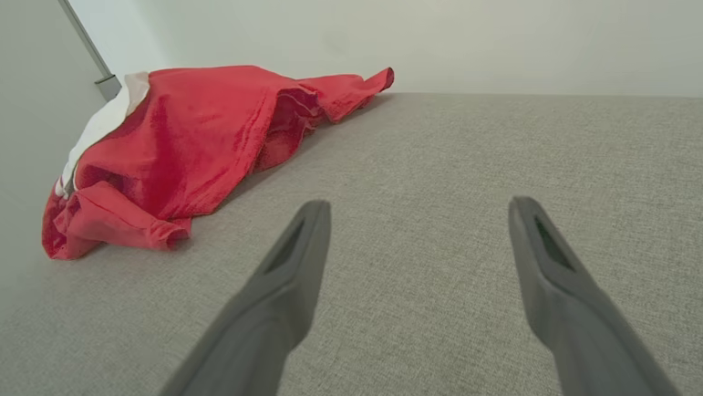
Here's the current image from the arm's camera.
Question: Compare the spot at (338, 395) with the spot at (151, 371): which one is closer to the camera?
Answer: The spot at (338, 395).

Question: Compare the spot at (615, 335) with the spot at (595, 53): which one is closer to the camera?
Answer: The spot at (615, 335).

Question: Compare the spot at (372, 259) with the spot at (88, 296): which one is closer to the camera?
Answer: The spot at (372, 259).

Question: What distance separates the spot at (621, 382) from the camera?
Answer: 5.9 cm.

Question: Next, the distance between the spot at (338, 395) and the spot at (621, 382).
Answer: 16.0 cm.

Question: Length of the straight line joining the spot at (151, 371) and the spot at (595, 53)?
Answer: 52.0 cm.

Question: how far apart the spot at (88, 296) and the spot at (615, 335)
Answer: 38.8 cm.

